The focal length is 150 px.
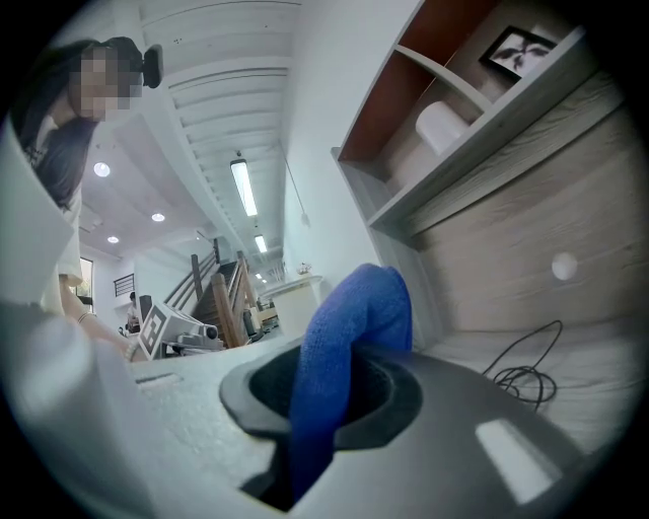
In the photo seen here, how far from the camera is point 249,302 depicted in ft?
11.07

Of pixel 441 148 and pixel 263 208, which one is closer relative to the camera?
pixel 441 148

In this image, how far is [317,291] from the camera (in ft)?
5.80

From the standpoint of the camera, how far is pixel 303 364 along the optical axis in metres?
0.07

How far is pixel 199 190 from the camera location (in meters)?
1.69

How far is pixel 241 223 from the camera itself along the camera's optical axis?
320.3 cm

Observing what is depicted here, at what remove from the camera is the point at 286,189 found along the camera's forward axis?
2053 millimetres

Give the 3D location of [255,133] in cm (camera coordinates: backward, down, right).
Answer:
(-146.8, -154.9, -87.6)

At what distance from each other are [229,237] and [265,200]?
4.549 ft

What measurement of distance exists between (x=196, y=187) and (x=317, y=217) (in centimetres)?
189.4

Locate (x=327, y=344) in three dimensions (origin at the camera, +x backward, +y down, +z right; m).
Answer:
(-0.069, 0.041, 0.000)

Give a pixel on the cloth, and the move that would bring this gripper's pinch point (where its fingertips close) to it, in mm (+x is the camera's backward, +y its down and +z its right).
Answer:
[353,314], offset (27, -23, 22)

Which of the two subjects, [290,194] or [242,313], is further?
[242,313]

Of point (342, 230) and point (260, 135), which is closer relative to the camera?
point (342, 230)

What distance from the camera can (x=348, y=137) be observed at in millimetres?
318

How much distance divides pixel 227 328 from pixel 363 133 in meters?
2.38

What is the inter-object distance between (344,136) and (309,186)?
0.63 meters

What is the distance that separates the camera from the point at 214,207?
2157 mm
